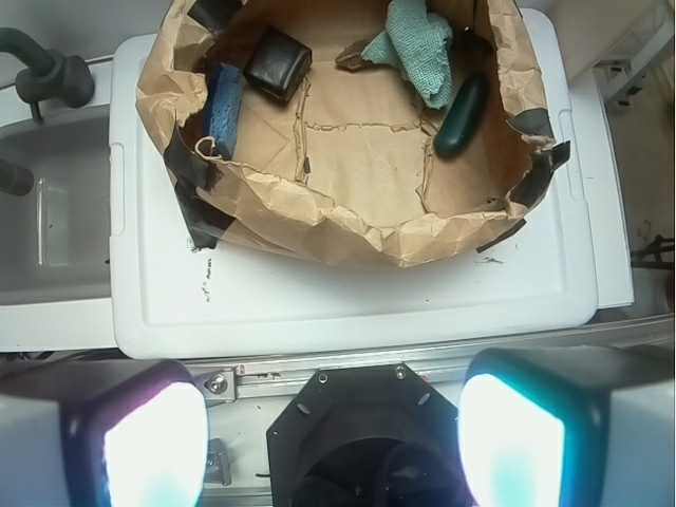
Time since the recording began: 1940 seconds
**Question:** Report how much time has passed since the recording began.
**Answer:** 1940 seconds have passed since the recording began.

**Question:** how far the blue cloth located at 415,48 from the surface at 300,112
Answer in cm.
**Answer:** about 10.4 cm

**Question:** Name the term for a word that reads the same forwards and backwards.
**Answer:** Palindrome

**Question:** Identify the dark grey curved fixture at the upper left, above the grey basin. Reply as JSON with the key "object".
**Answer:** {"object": "faucet"}

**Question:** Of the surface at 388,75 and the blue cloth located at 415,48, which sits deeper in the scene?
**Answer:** the surface at 388,75

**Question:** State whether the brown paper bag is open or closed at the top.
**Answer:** The brown paper bag is open.

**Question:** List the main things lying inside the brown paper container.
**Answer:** Blue sponge, black block, teal cloth, dark green oblong object

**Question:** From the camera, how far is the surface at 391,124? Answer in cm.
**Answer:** about 29.7 cm

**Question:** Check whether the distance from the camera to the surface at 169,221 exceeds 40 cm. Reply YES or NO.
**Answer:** NO

